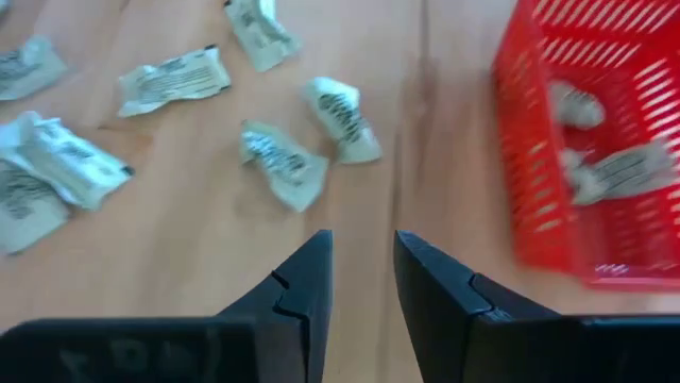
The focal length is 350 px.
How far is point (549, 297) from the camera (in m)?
0.17
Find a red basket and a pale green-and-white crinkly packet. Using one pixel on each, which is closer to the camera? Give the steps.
Red basket: at (596, 43), depth ≈ 19.9 cm
Pale green-and-white crinkly packet: at (55, 155), depth ≈ 16.9 cm
Comparison: 16.9 < 19.9
Closer to the camera: pale green-and-white crinkly packet
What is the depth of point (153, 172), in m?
0.18
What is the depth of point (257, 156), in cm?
17.5
